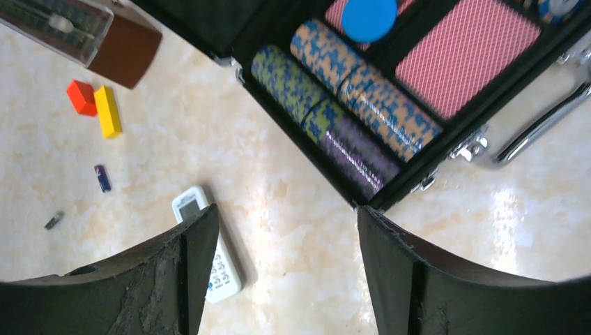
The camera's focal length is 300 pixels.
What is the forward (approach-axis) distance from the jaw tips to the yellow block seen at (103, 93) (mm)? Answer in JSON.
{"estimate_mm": 288}

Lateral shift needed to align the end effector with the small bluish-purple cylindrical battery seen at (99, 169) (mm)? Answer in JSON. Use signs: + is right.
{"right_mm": -289}

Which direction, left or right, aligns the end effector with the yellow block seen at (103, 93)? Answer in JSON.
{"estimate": "left"}

